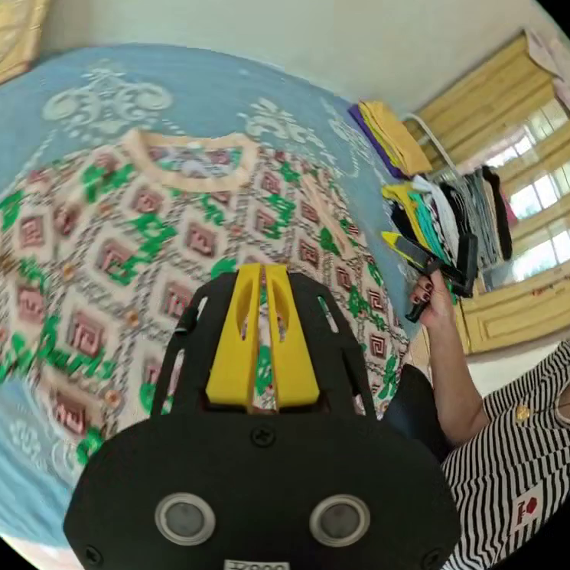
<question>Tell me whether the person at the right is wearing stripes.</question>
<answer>Yes, black and white stripes.</answer>
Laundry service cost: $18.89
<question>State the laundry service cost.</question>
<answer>The laundry service cost is $18.89.</answer>
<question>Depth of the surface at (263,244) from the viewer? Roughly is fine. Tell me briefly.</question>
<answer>Looking through the camera, the surface at (263,244) is about 31 centimetres away.</answer>
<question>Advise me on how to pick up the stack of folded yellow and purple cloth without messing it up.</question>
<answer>Support the stack from underneath and lift it level so that the folds stay in place.</answer>
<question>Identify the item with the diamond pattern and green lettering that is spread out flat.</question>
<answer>It is a patterned shirt with a pale peach neckline.</answer>
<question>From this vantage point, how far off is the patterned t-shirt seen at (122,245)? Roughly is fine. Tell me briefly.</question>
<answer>From the lens, the patterned t-shirt seen at (122,245) is about 20 centimetres away.</answer>
